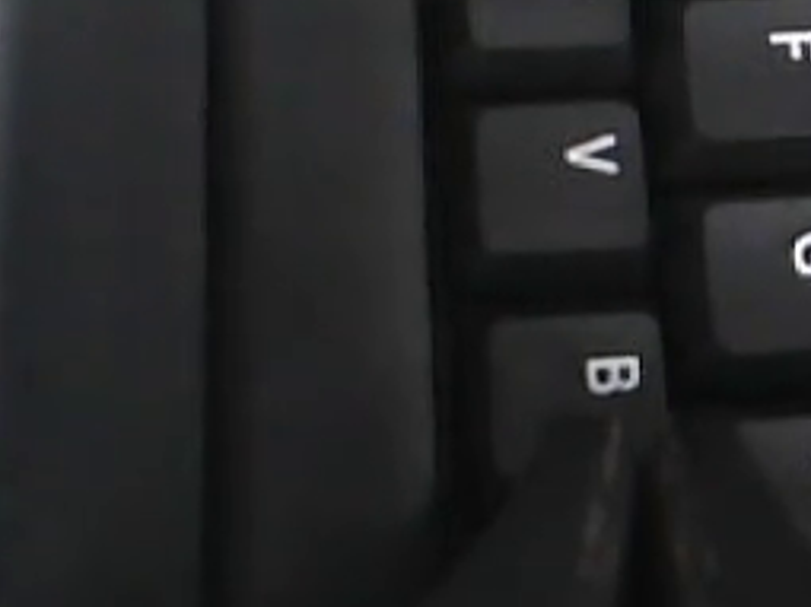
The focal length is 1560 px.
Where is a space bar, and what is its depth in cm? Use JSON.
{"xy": [322, 300], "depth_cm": 12.9}
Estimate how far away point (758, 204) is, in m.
0.134
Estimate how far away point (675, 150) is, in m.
0.136
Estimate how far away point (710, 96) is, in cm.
13.7
